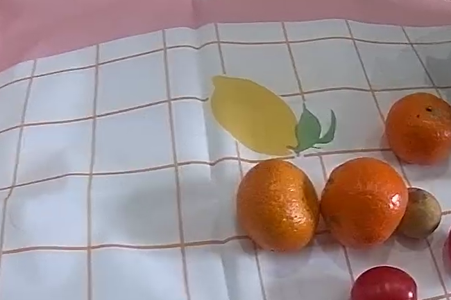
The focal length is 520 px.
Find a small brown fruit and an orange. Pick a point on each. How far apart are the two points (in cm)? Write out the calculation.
Small brown fruit: pixel (422, 215), depth ≈ 27.1 cm
Orange: pixel (363, 199), depth ≈ 25.3 cm
Offset across the image ≈ 3.6 cm
Depth offset = 27.1 − 25.3 = 1.8 cm
Distance = √(offset across the image² + depth offset²) = √(3.6² + 1.8²) = 4.0 cm
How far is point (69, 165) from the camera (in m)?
0.281
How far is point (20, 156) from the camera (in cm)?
28.4
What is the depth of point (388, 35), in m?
0.383
